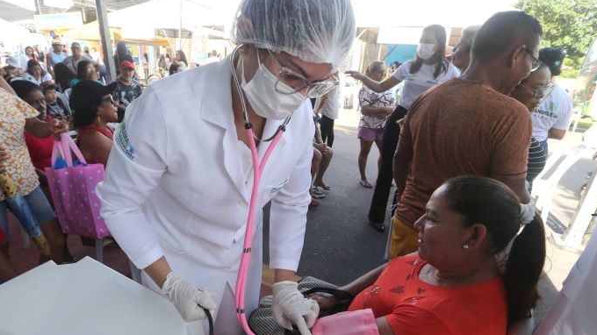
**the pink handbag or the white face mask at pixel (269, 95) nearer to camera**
The white face mask is closer.

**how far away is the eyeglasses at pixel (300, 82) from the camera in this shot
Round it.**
Somewhere near 0.9 meters.

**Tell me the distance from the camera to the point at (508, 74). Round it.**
Estimated at 1.2 meters.

